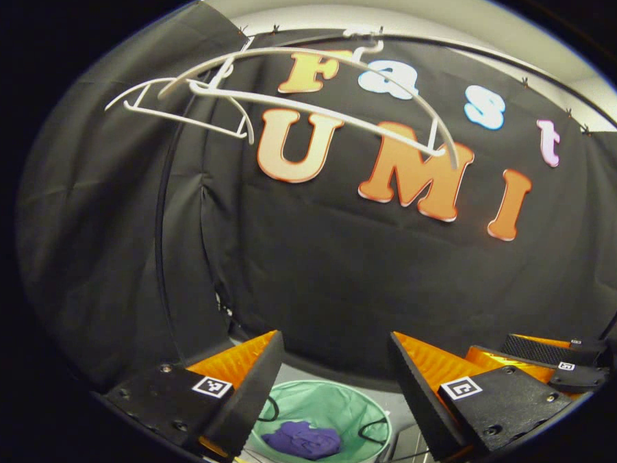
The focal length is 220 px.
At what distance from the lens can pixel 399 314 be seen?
73.0 cm

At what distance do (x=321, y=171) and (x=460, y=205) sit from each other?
1.616 feet

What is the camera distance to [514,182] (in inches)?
19.42

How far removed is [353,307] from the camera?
0.781 meters

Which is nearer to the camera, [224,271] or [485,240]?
[485,240]

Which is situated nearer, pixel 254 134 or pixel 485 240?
pixel 485 240

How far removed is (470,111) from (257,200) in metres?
0.897

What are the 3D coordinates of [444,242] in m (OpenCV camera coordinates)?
(0.453, 0.042, 0.634)

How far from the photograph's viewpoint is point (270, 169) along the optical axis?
782 mm

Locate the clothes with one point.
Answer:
(303, 440)

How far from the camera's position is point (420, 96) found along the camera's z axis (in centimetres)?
55.3

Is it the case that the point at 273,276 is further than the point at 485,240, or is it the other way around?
the point at 273,276

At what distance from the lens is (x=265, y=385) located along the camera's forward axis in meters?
0.100

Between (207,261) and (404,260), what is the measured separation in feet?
2.693

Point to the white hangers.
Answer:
[286, 101]

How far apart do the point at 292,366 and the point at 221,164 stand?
112.5 cm

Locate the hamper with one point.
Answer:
[342, 407]

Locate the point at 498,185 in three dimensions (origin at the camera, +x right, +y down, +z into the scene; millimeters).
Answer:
(645, -191, 527)

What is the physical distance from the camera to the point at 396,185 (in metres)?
0.651

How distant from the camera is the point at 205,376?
0.080 m
